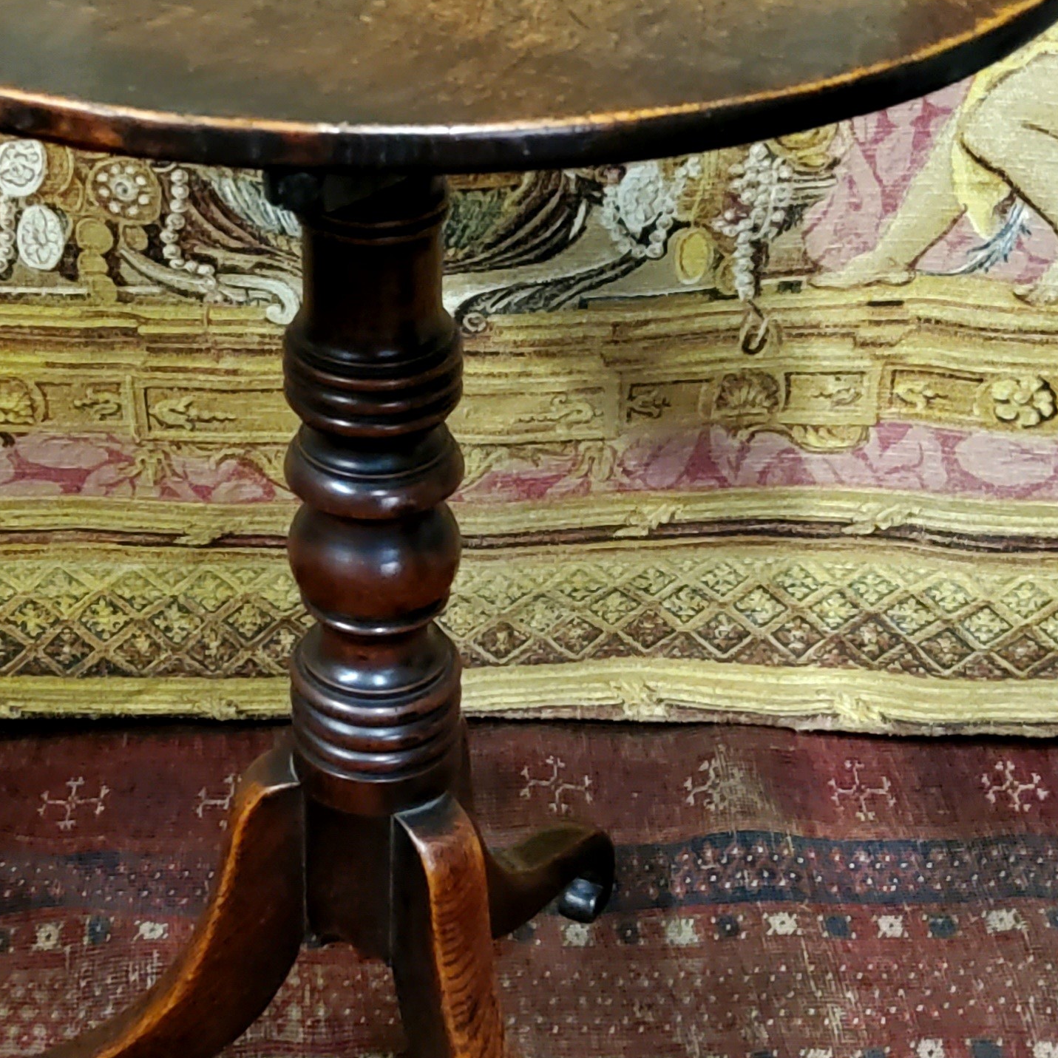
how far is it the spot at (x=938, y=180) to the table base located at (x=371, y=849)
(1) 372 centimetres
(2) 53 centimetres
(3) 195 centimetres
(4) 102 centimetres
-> 2
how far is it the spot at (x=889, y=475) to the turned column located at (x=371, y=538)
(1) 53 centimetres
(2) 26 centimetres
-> 1
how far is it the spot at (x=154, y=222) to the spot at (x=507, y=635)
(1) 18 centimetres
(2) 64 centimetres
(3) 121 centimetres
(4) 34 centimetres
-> 4
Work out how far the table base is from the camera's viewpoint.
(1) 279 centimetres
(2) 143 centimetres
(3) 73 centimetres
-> 2
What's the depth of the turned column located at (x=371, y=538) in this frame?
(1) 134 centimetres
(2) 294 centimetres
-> 1
